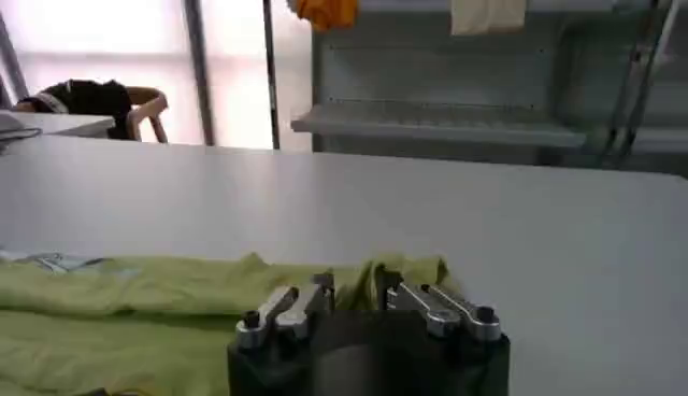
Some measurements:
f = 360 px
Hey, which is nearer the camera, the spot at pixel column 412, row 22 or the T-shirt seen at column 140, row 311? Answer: The T-shirt seen at column 140, row 311
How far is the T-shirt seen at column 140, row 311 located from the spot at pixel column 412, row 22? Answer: 1351 millimeters
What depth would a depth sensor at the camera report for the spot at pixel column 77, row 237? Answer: 360 millimeters
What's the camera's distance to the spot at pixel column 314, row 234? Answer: 370 millimeters
